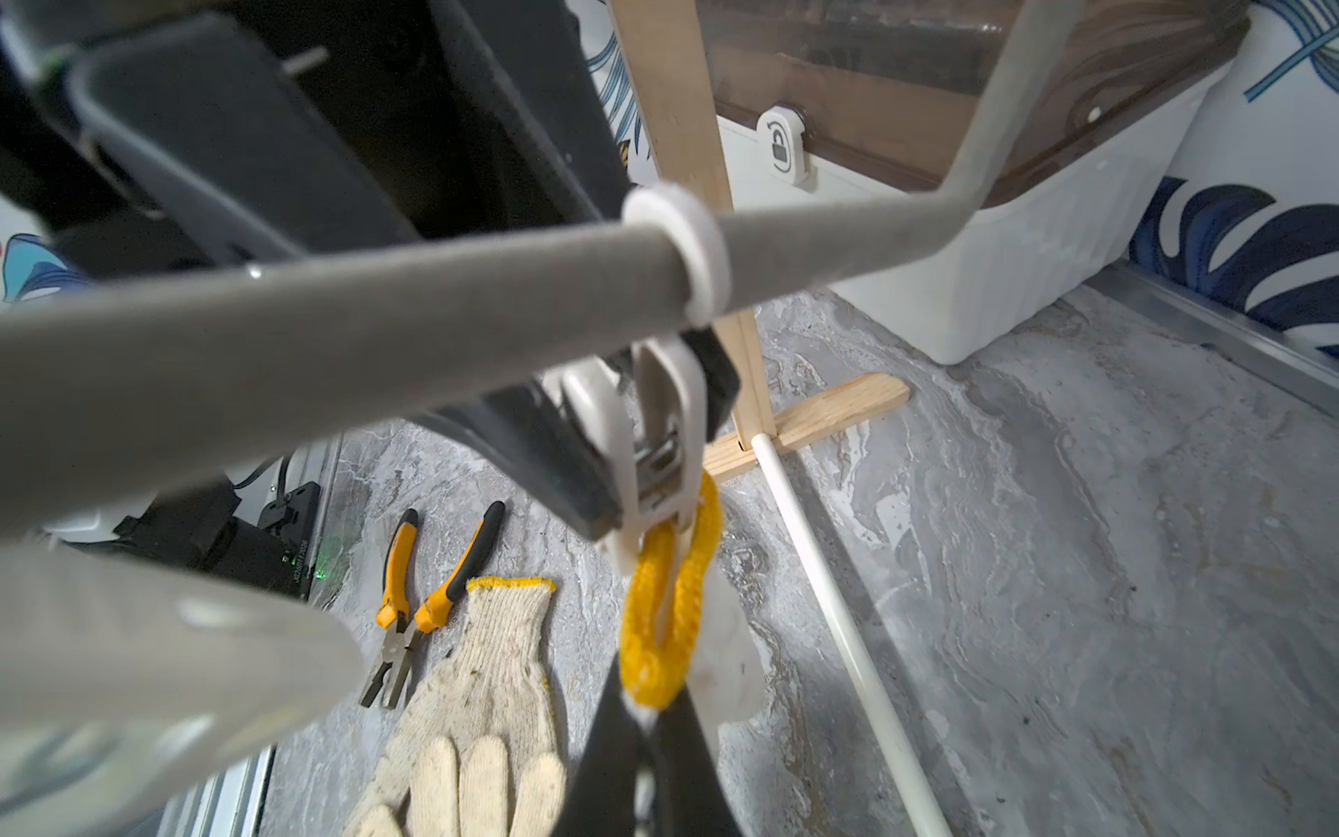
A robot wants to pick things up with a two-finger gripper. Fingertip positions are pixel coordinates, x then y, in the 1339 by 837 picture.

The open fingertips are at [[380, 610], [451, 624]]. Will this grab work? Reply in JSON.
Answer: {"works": true}

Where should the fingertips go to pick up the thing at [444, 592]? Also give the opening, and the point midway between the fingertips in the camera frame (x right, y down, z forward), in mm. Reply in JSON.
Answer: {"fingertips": [[372, 592], [428, 589]], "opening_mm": 61, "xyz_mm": [-215, 145, 404]}

